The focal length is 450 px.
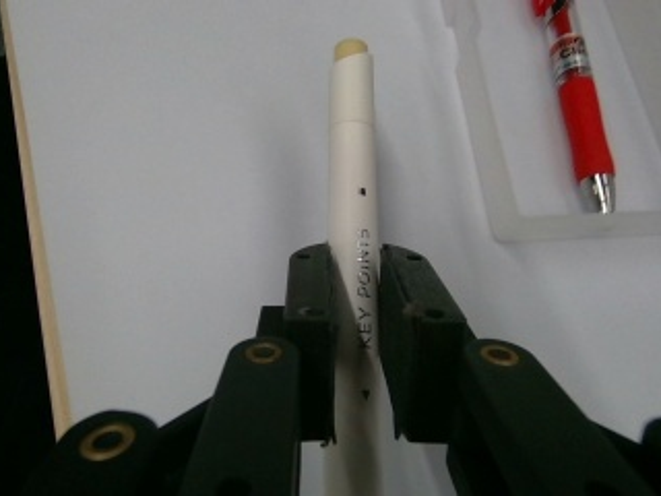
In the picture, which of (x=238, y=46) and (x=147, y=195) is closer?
(x=147, y=195)

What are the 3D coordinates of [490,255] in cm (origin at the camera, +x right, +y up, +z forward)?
(5.2, -0.2, 15.0)

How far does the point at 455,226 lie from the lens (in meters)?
0.152

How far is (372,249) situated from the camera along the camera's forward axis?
0.091 metres

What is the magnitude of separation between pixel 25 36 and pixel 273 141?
0.113 metres

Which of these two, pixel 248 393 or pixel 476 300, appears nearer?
pixel 248 393

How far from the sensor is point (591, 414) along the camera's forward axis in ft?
0.439

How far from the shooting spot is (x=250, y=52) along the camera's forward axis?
174 mm

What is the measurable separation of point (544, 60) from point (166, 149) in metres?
0.148

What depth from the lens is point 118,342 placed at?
5.30 inches

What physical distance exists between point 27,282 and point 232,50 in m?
0.174

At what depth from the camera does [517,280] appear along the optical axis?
0.482 feet

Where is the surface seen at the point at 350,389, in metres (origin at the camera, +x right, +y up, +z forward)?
(0.004, -0.026, 0.082)

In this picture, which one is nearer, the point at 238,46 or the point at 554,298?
the point at 554,298

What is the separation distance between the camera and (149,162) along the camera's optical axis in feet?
0.513

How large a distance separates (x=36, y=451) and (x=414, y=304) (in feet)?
0.750

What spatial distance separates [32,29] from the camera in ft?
0.572
